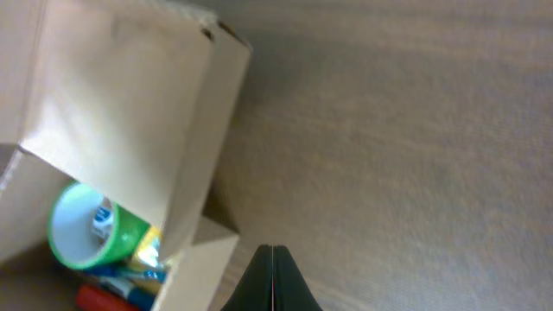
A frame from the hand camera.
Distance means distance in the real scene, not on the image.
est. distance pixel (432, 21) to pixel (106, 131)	31.2 cm.
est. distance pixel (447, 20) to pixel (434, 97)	8.0 cm.
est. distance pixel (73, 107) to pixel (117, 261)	16.7 cm.
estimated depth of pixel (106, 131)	21.0 cm.
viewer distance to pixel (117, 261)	29.4 cm.
